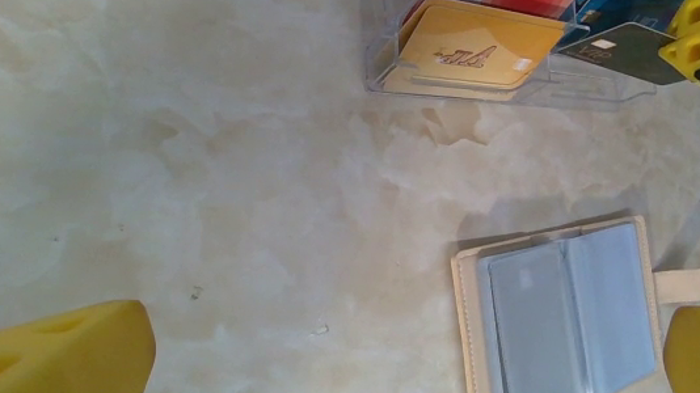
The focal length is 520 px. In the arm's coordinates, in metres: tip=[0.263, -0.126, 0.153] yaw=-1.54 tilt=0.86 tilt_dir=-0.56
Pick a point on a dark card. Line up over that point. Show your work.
Dark card: at (621, 50)
Where the gripper would land: (220, 289)
Error right in the picture ~ 0.186 m
Error up in the picture ~ 0.124 m
Picture right, in the arm's axes = (cos(yaw), sin(yaw)) = (cos(-1.54), sin(-1.54)) = (0.031, -1.000)
Picture up, in the arm's axes = (-sin(yaw), cos(yaw)) = (1.000, 0.031)
Move = error right * picture right + error up * picture up = 0.186 * (0.031, -1.000) + 0.124 * (1.000, 0.031) = (0.130, -0.182) m
New position = tip + move = (0.263, -0.126) + (0.130, -0.182) = (0.393, -0.308) m
Length of the move = sqrt(0.130**2 + (-0.182)**2) = 0.224 m
Already lined up (within 0.02 m)? 0.224 >= 0.02, so no
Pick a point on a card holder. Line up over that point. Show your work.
Card holder: at (557, 326)
Where the gripper would land: (220, 289)
Error right in the picture ~ 0.181 m
Error up in the picture ~ -0.025 m
Picture right, in the arm's axes = (cos(yaw), sin(yaw)) = (cos(-1.54), sin(-1.54)) = (0.031, -1.000)
Picture up, in the arm's axes = (-sin(yaw), cos(yaw)) = (1.000, 0.031)
Move = error right * picture right + error up * picture up = 0.181 * (0.031, -1.000) + (-0.025) * (1.000, 0.031) = (-0.019, -0.182) m
New position = tip + move = (0.263, -0.126) + (-0.019, -0.182) = (0.244, -0.308) m
Length of the move = sqrt((-0.019)**2 + (-0.182)**2) = 0.183 m
Already lined up (within 0.02 m)? 0.183 >= 0.02, so no
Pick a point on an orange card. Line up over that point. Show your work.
Orange card: at (473, 50)
Where the gripper would land: (220, 289)
Error right in the picture ~ 0.102 m
Error up in the picture ~ 0.113 m
Picture right, in the arm's axes = (cos(yaw), sin(yaw)) = (cos(-1.54), sin(-1.54)) = (0.031, -1.000)
Picture up, in the arm's axes = (-sin(yaw), cos(yaw)) = (1.000, 0.031)
Move = error right * picture right + error up * picture up = 0.102 * (0.031, -1.000) + 0.113 * (1.000, 0.031) = (0.116, -0.098) m
New position = tip + move = (0.263, -0.126) + (0.116, -0.098) = (0.379, -0.224) m
Length of the move = sqrt(0.116**2 + (-0.098)**2) = 0.152 m
Already lined up (within 0.02 m)? 0.152 >= 0.02, so no
